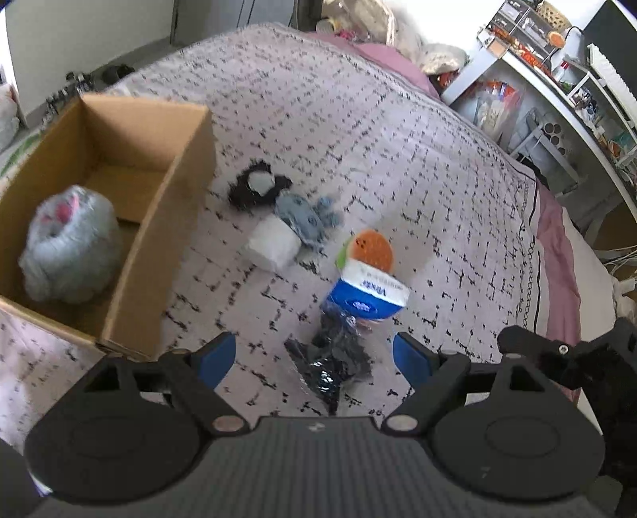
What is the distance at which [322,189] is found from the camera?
12.61 inches

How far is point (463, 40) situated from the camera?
2.375 feet

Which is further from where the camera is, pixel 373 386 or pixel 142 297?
pixel 373 386

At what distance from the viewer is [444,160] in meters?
0.430

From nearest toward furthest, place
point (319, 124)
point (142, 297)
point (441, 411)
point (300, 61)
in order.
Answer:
point (441, 411) → point (142, 297) → point (319, 124) → point (300, 61)

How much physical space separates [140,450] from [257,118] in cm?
39.2

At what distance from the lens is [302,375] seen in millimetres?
206

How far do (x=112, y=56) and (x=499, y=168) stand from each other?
1.605 m

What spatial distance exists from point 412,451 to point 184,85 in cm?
47.8

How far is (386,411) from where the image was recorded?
229 mm

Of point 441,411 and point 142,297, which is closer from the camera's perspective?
point 441,411

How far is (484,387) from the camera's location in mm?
81

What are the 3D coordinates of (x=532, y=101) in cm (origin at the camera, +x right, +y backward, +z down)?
(79.3, -74.0, -60.0)

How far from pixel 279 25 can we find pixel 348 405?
2.535 feet

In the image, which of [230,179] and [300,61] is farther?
[300,61]

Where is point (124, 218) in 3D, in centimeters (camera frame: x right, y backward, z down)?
(-18.0, -23.7, -4.5)

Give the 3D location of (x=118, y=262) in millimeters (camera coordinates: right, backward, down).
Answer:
(-159, -201, -3)

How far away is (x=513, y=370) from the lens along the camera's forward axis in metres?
0.077

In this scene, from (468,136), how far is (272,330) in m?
0.551

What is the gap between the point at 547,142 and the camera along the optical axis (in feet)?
2.306

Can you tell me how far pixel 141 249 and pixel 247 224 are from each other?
137 millimetres

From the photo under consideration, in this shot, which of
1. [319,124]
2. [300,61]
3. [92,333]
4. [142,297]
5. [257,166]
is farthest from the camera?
[300,61]

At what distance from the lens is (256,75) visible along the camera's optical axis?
1.340ft
